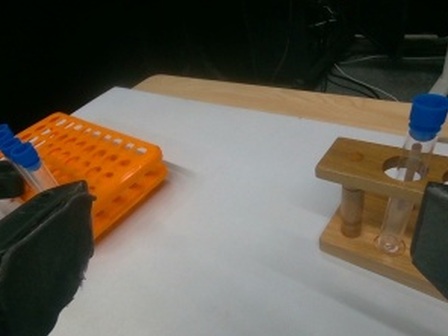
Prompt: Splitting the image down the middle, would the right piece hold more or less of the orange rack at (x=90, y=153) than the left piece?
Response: Less.

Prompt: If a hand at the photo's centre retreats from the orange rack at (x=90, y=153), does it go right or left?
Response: Right.

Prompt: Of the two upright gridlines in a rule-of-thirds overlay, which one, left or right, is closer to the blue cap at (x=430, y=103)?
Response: Right.

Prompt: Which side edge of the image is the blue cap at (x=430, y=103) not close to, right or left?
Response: Left.

